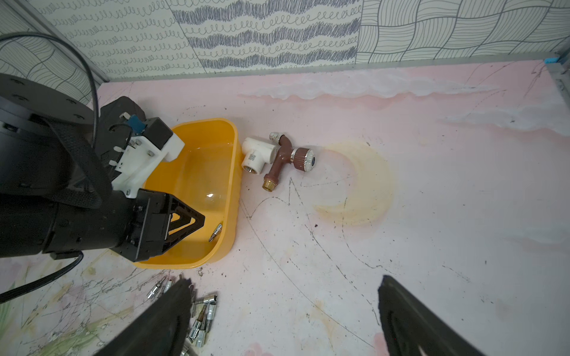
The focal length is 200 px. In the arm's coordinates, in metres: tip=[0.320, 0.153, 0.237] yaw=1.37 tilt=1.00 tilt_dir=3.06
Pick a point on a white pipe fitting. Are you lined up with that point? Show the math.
White pipe fitting: at (260, 152)
Where the gripper would land if lowered vertically: (310, 295)
Error right in the image ≈ -0.077 m
Error up in the image ≈ 0.211 m
Image right, in the arm's axes = (cos(yaw), sin(yaw)) = (cos(1.37), sin(1.37)) = (0.199, 0.980)
Image up, in the arm's axes = (-sin(yaw), cos(yaw)) = (-0.980, 0.199)
Move = error right × image right + error up × image up = -0.077 × (0.199, 0.980) + 0.211 × (-0.980, 0.199) = (-0.222, -0.033) m
Goal = tip + move = (0.320, 0.153) + (-0.222, -0.033) = (0.098, 0.120) m
Distance to move = √((-0.222)² + (-0.033)²) = 0.224 m
Lined up (within 0.02 m)? 0.224 ≥ 0.02, so no
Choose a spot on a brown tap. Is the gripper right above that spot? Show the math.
Brown tap: at (301, 156)
Where the gripper would land if lowered vertically: (310, 295)
Error right in the image ≈ -0.001 m
Error up in the image ≈ 0.192 m
Image right, in the arm's axes = (cos(yaw), sin(yaw)) = (cos(1.37), sin(1.37)) = (0.199, 0.980)
Image up, in the arm's axes = (-sin(yaw), cos(yaw)) = (-0.980, 0.199)
Move = error right × image right + error up × image up = -0.001 × (0.199, 0.980) + 0.192 × (-0.980, 0.199) = (-0.188, 0.037) m
Goal = tip + move = (0.320, 0.153) + (-0.188, 0.037) = (0.132, 0.190) m
Distance to move = √((-0.188)² + 0.037²) = 0.192 m
Lined up (within 0.02 m)? 0.192 ≥ 0.02, so no
